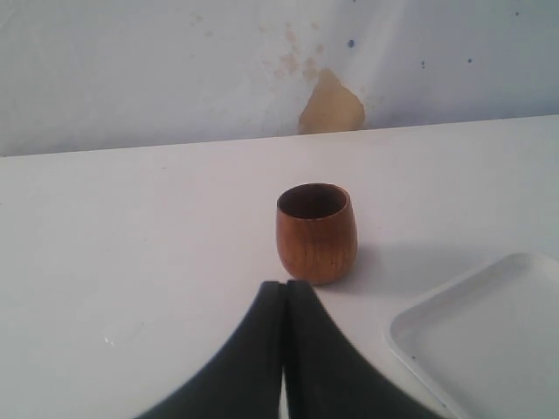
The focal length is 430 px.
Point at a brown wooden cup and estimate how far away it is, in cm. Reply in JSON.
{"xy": [316, 230], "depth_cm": 35.9}
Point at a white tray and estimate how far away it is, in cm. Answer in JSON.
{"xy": [489, 341], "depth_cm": 32.0}
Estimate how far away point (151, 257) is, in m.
0.471
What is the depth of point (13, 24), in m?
0.686
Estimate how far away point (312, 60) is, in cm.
67.2
